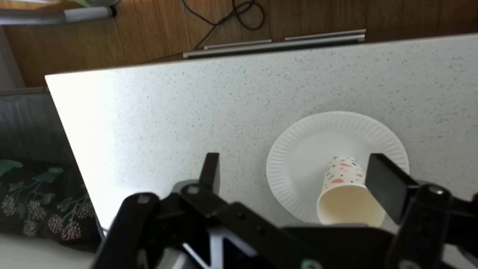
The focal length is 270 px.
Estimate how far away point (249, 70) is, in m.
0.445
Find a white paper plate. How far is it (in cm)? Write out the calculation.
Pixel: (332, 133)
Endpoints: (272, 192), (387, 127)
Apparent size = sqrt((387 - 272)^2 + (192 - 127)^2) = 132 px
Physical size: about 22.0 cm
Distance = focal length * physical size / apparent size = 270 * 22.0 / 132 = 45.0 cm
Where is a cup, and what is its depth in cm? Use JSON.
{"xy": [347, 204], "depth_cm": 37.1}
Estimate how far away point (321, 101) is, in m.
0.434
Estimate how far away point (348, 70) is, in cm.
40.7
